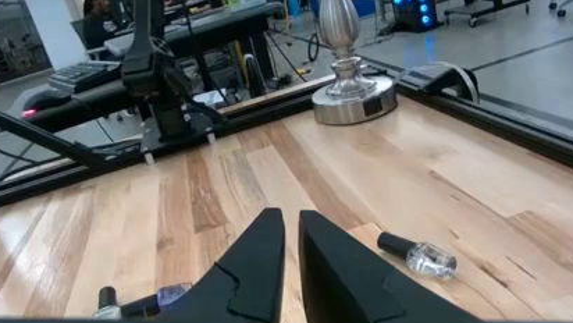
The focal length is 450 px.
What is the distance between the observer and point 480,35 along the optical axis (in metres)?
4.485

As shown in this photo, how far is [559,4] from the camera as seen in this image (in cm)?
457.9

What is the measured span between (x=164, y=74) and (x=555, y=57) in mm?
3585

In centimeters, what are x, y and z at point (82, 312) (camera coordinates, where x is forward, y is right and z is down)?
(40.2, -18.9, 14.0)

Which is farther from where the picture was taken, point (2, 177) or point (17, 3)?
point (17, 3)

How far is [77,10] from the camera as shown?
4.747 meters

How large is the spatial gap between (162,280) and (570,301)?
0.323 metres

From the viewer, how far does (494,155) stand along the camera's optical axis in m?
0.500

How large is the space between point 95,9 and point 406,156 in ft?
14.312

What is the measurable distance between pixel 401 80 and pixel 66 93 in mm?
836

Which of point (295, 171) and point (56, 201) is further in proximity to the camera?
point (56, 201)

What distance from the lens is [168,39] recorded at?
115.1cm

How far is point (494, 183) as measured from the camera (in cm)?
45.0

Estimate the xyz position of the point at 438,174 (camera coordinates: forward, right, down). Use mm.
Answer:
(487, 158, 14)

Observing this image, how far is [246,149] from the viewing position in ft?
2.222

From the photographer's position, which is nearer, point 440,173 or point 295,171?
point 440,173

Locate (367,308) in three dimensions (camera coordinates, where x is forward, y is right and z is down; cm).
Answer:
(6.3, 1.1, 2.0)

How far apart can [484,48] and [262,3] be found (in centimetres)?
340.9

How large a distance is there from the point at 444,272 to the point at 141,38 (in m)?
0.560

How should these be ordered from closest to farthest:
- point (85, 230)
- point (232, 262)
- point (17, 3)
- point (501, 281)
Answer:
point (232, 262), point (501, 281), point (85, 230), point (17, 3)

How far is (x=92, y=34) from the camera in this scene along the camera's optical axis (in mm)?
4109

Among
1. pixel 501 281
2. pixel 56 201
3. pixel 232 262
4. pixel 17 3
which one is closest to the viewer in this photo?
pixel 232 262

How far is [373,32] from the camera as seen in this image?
5473 mm
